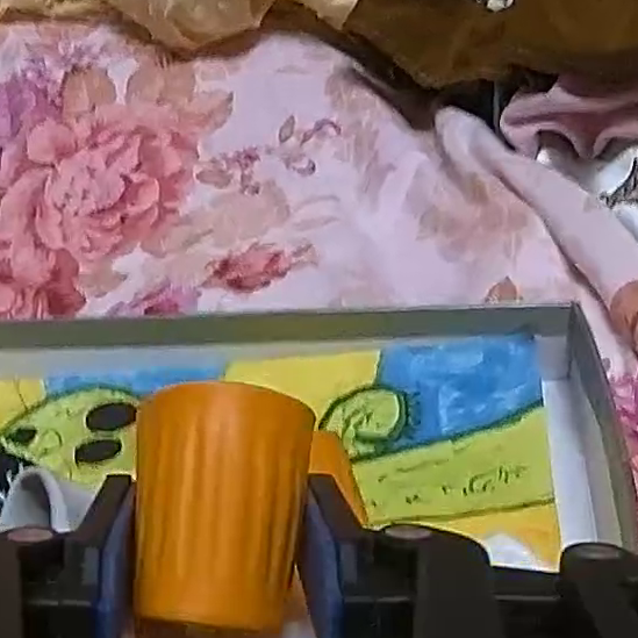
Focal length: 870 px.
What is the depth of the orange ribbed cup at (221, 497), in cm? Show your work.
True size ≈ 3.8 cm
Opposite edges: (200, 631), (239, 383)
Size in the image = √((239 − 200)² + (631 − 383)²) = 251 px
Depth = focal length × true size ÷ size in the image = 870 × 3.8 ÷ 251 = 13.2 cm
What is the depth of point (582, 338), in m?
0.306
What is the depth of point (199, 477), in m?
0.127
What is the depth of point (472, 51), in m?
0.548
